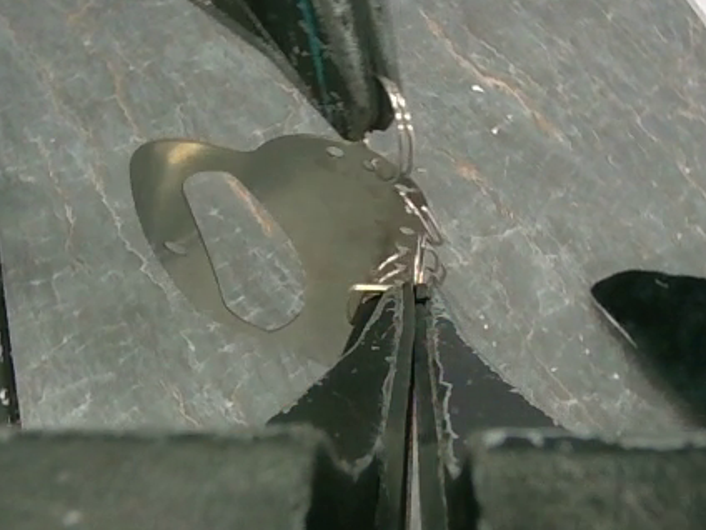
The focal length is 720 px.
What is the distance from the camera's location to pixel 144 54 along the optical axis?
0.561 m

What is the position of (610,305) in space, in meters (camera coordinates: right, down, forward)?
(0.183, 0.029, 0.498)

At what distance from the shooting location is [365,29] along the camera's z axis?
14.1cm

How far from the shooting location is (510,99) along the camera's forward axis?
2.029ft

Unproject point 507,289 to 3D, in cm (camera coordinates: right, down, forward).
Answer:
(11.3, 1.7, 52.0)

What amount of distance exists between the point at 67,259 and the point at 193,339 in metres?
0.095

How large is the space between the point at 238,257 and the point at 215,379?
84 mm

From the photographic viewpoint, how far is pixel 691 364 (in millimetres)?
452

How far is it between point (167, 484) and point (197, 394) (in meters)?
0.422

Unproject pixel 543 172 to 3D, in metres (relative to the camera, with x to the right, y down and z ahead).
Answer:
(0.159, -0.077, 0.585)

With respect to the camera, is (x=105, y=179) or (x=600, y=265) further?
(x=600, y=265)

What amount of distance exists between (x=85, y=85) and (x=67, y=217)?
0.375 ft

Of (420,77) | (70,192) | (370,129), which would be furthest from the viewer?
(420,77)

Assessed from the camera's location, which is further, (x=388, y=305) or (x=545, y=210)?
(x=545, y=210)

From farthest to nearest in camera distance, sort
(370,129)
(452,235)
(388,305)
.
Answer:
(452,235), (370,129), (388,305)

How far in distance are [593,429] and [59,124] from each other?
0.423m

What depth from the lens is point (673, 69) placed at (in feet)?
2.262

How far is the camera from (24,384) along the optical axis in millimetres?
426

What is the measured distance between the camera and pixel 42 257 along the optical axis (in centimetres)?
46.5

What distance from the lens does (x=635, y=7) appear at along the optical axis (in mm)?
730

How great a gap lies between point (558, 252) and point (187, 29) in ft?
1.133

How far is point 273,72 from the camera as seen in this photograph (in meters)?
0.579

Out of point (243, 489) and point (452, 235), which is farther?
point (452, 235)
